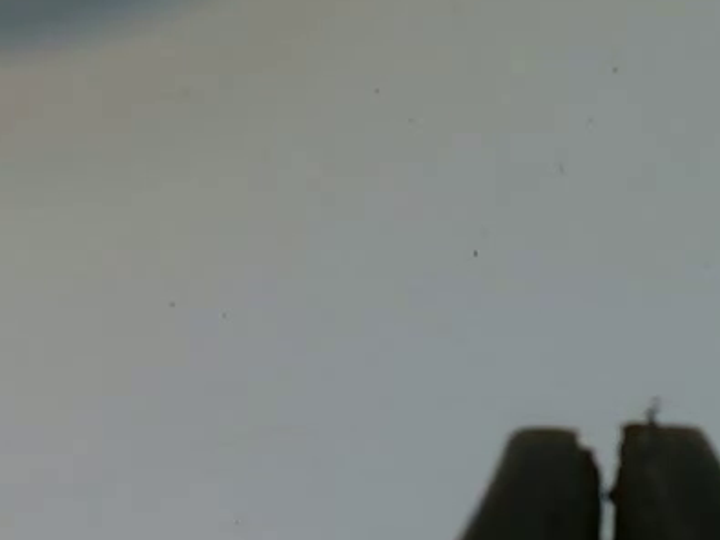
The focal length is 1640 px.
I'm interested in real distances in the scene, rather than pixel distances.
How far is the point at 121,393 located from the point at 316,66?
0.11m

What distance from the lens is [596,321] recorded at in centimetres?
45.3

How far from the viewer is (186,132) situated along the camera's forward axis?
0.49 m

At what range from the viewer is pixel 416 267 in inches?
18.29

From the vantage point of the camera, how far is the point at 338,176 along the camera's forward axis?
47.7 centimetres

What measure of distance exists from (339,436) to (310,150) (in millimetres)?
86

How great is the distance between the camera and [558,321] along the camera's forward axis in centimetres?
45.4

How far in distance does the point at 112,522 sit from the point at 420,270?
104 millimetres

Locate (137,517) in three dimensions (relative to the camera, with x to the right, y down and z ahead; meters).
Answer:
(-0.057, 0.064, 0.447)

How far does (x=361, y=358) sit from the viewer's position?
45.6cm

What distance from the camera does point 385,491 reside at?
0.44m

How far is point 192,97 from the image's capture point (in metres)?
0.49

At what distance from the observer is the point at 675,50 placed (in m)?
0.48

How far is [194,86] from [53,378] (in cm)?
9.4

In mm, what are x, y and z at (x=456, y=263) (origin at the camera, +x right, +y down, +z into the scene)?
(27, -2, 464)

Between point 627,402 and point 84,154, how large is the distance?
17.2cm

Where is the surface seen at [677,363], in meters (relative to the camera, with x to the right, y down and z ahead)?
(0.086, 0.026, 0.446)
